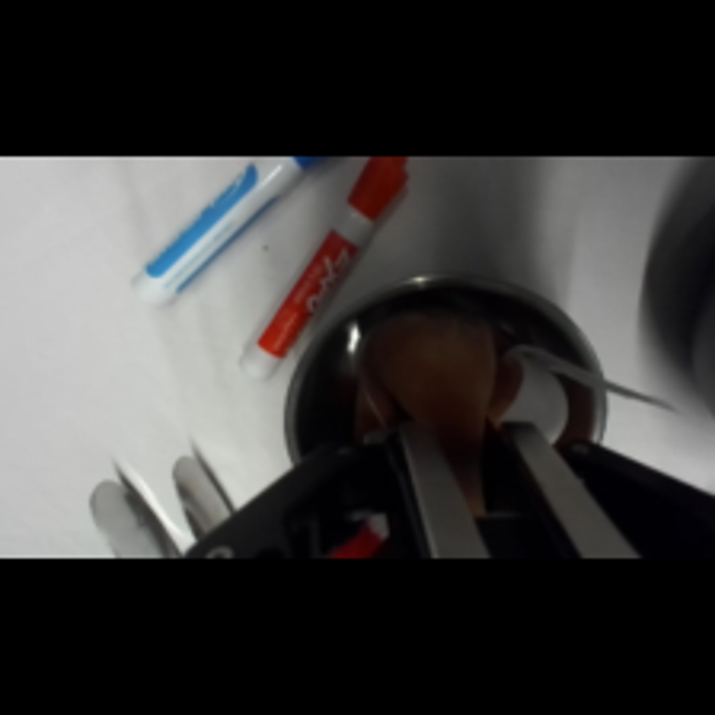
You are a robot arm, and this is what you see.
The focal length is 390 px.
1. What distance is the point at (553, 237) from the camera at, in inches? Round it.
approximately 7 inches
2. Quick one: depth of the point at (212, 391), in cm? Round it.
approximately 22 centimetres
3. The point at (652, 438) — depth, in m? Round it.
approximately 0.22 metres
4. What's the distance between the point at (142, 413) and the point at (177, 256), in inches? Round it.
approximately 4 inches
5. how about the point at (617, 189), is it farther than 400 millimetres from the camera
nope
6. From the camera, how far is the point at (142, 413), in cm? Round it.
approximately 22 centimetres
